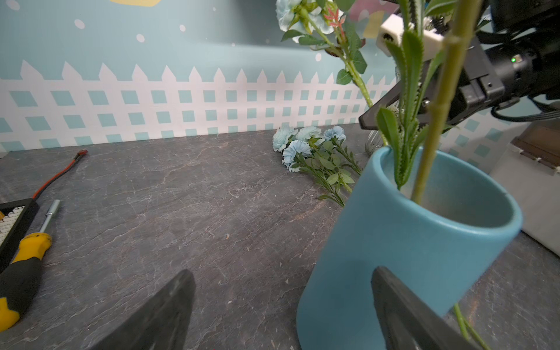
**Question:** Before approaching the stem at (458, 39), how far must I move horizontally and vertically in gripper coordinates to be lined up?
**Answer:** 5.6 cm to the right; 9.5 cm up.

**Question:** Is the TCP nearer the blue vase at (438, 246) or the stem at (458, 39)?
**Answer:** The blue vase.

